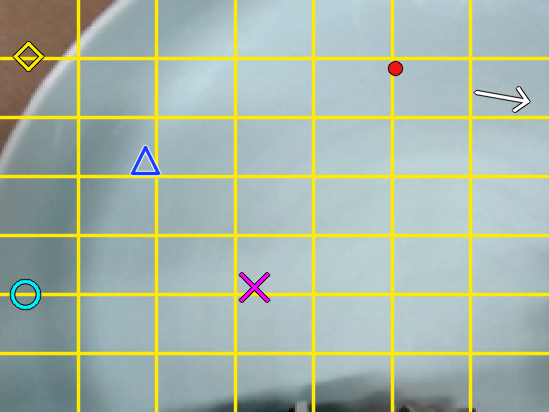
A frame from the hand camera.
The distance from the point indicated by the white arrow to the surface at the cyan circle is 4.3 in.
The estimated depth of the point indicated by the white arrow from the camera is 5.4 in.
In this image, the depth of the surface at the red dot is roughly 5.4 in.
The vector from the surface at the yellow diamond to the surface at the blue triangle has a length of 1.2 in.
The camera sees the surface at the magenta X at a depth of 5.9 in.
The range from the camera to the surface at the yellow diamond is 5.7 in.
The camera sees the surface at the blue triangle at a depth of 5.7 in.
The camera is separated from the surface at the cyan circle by 5.6 in.
